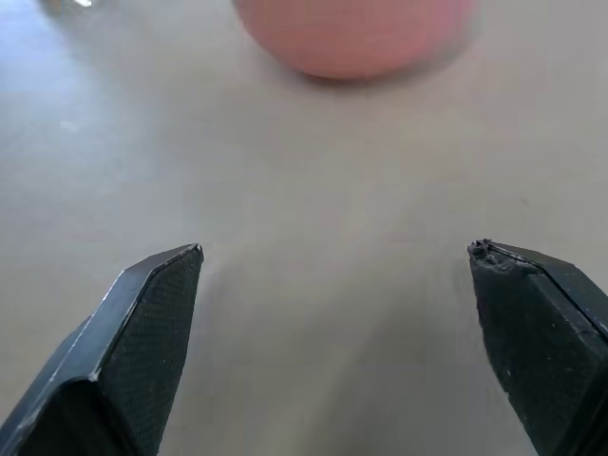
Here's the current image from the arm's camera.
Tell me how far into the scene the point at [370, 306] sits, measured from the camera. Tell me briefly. 104 mm.
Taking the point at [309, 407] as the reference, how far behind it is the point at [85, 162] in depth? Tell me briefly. Just about 77 mm.
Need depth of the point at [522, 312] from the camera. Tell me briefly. 74 mm from the camera.
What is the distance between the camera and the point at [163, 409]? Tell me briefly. Depth: 72 mm.
